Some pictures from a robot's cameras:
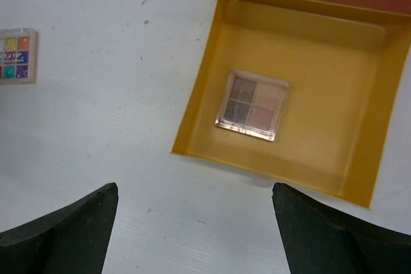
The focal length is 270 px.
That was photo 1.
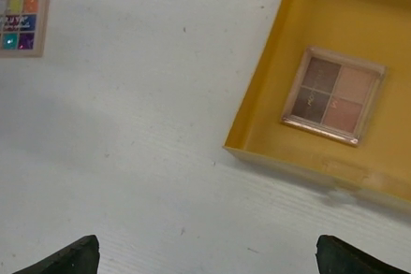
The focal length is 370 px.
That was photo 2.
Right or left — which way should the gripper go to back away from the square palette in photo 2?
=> right
